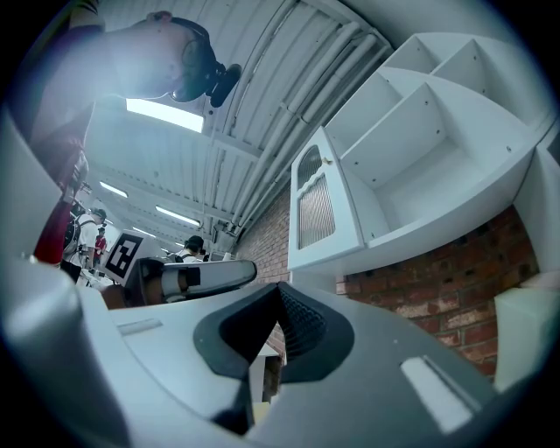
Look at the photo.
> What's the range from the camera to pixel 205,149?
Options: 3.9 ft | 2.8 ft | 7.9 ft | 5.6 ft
5.6 ft
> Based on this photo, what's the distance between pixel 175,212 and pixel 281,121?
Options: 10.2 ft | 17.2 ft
10.2 ft
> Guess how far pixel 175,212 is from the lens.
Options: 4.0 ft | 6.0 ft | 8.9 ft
8.9 ft
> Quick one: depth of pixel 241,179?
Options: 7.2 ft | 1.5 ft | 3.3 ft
7.2 ft
